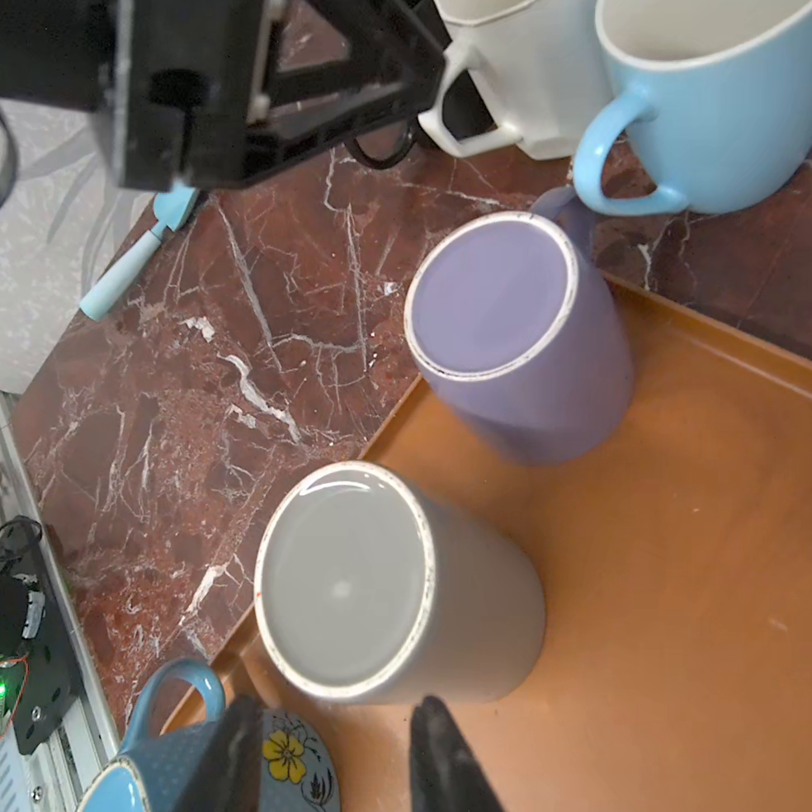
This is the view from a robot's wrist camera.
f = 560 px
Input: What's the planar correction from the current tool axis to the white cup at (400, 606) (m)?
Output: Right: 0.025 m / down: 0.048 m.
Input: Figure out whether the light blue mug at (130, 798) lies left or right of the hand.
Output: Left.
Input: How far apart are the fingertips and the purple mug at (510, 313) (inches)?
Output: 6.7 in.
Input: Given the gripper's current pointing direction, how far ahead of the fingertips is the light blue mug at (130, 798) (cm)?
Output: 7.1 cm.
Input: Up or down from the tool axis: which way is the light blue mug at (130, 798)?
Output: Down.
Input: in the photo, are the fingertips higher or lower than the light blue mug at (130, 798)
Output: Higher.
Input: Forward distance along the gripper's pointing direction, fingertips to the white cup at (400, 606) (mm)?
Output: 70 mm.
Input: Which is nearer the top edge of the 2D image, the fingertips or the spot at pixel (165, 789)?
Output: The fingertips.
